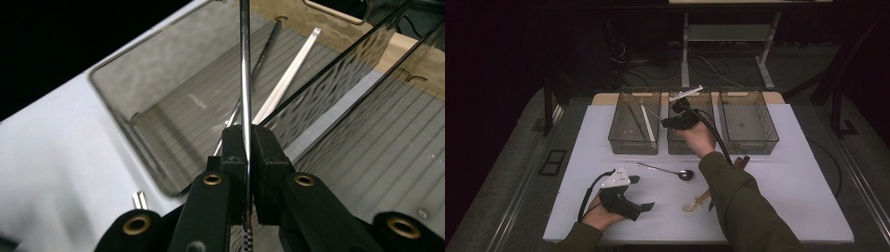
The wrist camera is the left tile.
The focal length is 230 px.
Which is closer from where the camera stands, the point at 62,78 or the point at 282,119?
the point at 282,119

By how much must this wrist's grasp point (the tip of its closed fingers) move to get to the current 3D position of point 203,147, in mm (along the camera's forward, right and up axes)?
(122, -27, -16)

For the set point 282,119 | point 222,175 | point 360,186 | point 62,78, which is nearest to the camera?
point 222,175

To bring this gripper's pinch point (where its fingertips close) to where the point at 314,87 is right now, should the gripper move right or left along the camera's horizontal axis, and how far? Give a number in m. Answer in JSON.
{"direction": "right", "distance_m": 0.059}

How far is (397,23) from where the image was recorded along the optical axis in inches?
8.02

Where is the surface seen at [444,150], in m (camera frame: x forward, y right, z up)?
(0.191, 0.187, -0.021)

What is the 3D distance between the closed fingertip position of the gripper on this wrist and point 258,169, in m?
0.035

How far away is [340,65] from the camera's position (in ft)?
0.580

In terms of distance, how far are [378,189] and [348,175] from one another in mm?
24

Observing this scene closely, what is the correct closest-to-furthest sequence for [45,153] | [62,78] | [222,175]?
[222,175], [45,153], [62,78]

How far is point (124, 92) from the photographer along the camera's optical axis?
24.3 centimetres

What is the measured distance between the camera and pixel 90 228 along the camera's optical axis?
8.34 inches

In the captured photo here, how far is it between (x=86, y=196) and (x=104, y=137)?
68 mm

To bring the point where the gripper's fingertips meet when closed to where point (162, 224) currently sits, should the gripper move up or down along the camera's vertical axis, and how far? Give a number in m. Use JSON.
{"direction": "down", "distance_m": 0.018}

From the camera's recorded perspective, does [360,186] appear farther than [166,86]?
No

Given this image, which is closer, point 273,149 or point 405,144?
point 273,149

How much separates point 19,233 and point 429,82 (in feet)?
1.408

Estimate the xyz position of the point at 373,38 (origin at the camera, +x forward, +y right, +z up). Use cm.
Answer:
(18.6, 12.4, 7.2)

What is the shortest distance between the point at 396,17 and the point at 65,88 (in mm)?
396

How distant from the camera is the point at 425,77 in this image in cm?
22.3

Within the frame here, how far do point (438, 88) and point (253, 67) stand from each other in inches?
7.25

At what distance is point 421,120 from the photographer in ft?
0.683

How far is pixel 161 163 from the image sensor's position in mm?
234

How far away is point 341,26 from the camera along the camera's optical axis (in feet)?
0.870

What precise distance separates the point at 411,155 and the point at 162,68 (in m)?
0.255

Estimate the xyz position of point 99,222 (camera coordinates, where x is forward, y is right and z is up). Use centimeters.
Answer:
(21.3, -11.5, -9.1)

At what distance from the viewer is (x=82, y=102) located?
0.304 m
